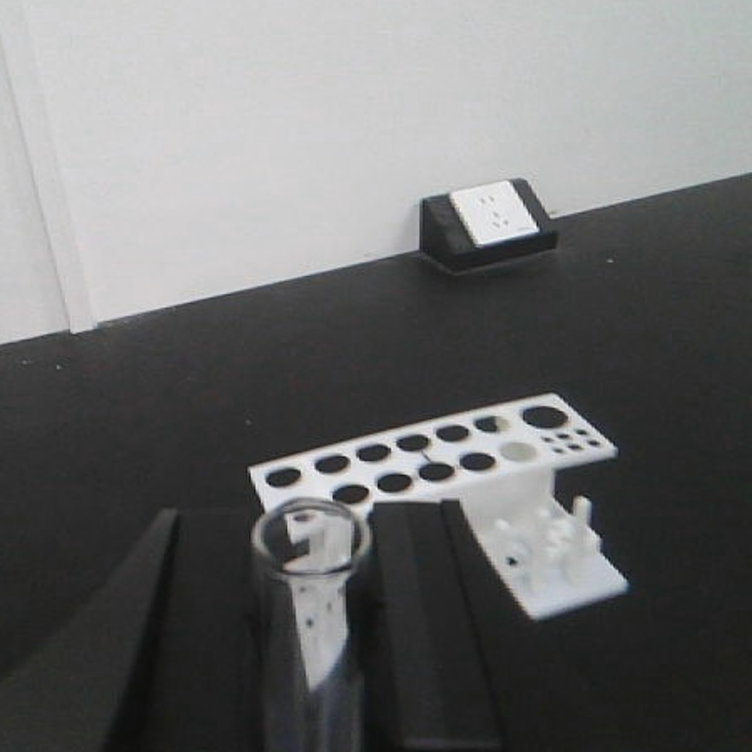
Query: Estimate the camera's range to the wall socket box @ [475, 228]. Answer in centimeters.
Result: Roughly 99.1 centimeters
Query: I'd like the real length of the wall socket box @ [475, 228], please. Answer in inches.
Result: Roughly 6.1 inches
